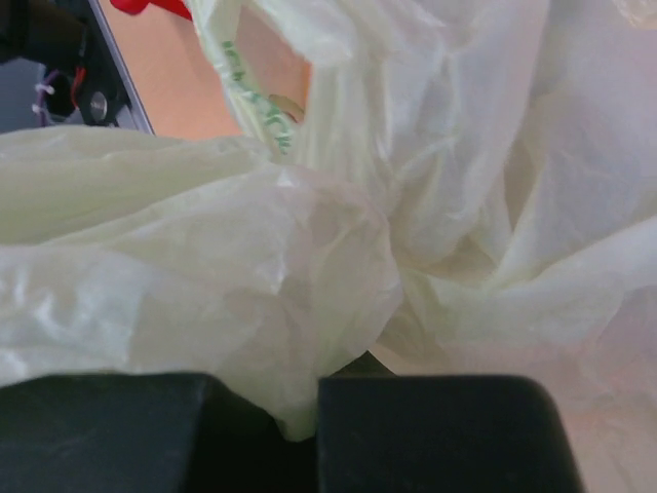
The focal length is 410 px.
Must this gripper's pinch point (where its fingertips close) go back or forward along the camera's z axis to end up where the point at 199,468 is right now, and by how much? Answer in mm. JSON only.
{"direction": "back", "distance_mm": 117}

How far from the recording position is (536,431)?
1.24 inches

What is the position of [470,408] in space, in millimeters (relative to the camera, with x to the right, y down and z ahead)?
(11, 13, 33)

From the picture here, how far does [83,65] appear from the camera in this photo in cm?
45.7

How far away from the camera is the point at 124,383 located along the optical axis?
35 mm

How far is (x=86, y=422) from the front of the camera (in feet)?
0.11

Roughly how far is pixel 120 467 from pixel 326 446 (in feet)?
0.05

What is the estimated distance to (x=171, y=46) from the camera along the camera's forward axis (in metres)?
0.38

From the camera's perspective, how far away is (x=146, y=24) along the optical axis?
1.296 ft

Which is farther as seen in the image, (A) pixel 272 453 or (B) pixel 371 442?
(A) pixel 272 453

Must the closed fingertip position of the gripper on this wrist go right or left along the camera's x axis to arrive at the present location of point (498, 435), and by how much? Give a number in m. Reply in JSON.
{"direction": "right", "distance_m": 0.018}

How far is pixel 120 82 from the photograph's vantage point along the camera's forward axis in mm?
426

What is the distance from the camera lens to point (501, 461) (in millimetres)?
30

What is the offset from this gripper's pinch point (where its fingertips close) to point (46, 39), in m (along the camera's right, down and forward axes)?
(-0.287, -0.235, 0.264)

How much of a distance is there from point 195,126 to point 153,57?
9.3 cm

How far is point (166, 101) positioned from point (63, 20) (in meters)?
0.16

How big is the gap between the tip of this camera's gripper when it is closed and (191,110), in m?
0.29

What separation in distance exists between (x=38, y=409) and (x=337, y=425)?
2.5cm

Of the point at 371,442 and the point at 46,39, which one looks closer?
the point at 371,442

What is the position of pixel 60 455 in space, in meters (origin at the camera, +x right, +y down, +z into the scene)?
(-0.021, 0.016, 0.031)

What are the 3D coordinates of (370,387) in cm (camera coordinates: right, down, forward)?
(0.3, 1.2, 3.4)

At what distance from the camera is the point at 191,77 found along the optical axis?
0.37 meters

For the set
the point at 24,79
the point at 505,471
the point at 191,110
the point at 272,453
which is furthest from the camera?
the point at 24,79

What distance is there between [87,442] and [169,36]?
0.43 meters

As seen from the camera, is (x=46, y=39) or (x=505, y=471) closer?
(x=505, y=471)

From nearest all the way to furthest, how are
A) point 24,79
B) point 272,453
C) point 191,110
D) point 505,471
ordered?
point 505,471 < point 272,453 < point 191,110 < point 24,79

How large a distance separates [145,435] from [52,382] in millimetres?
11
